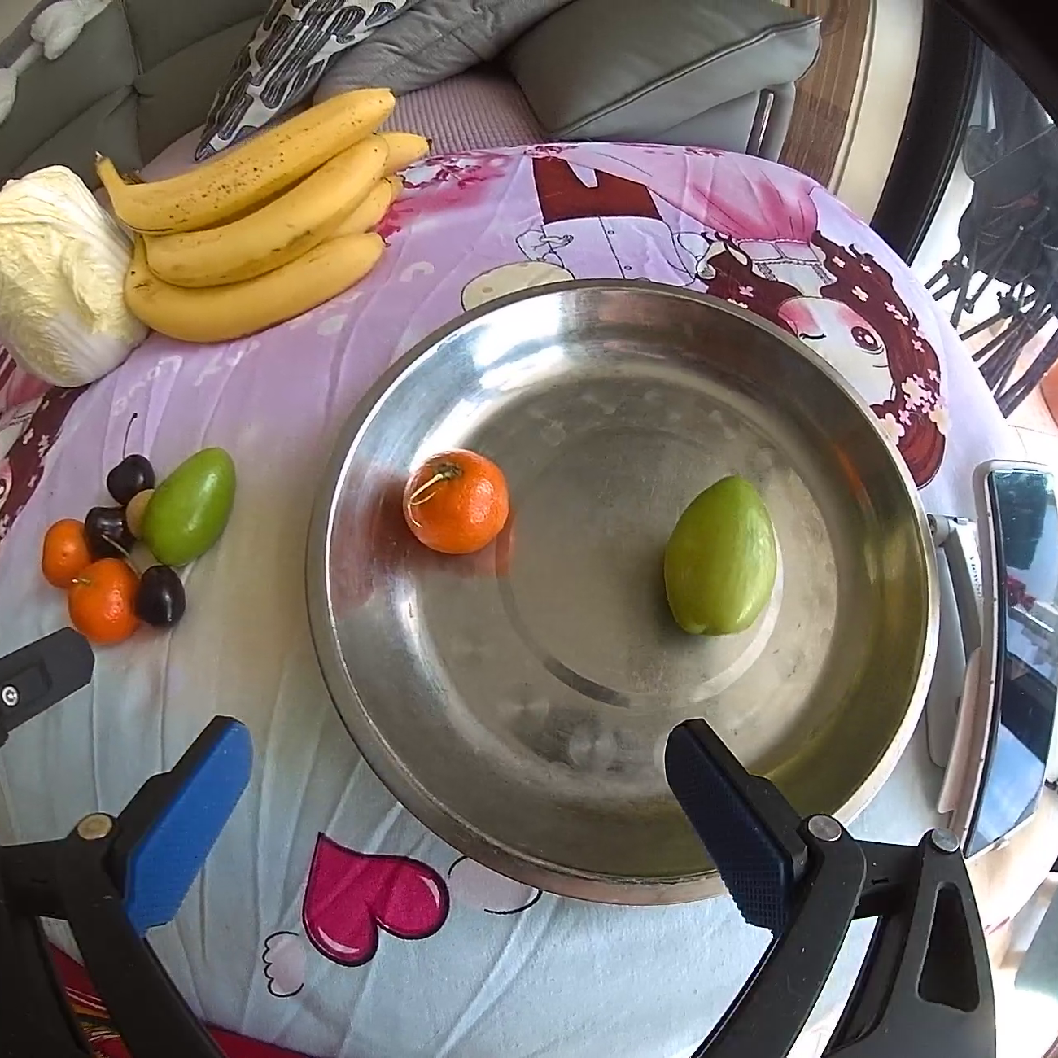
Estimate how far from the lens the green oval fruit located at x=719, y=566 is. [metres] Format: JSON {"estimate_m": 0.142}
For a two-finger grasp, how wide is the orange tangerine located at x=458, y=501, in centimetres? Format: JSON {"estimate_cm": 3.7}
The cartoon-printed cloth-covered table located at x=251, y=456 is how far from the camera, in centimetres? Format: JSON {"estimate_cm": 22.3}
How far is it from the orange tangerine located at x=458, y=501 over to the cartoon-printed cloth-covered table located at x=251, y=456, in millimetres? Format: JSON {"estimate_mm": 120}
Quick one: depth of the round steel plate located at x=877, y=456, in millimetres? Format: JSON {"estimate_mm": 147}
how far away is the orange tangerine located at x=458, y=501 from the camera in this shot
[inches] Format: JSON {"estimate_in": 6.5}
